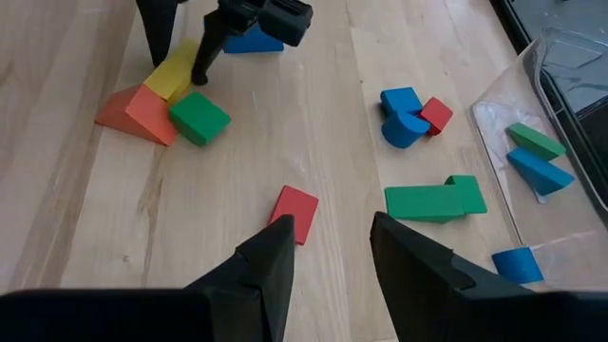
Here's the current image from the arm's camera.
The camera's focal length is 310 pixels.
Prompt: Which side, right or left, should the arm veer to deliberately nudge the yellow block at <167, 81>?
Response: Left.

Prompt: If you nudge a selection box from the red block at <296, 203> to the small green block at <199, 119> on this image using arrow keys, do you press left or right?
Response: Left.

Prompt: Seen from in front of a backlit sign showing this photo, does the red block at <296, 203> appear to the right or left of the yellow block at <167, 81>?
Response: Right.

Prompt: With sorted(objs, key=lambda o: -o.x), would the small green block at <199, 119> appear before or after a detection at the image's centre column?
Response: After.

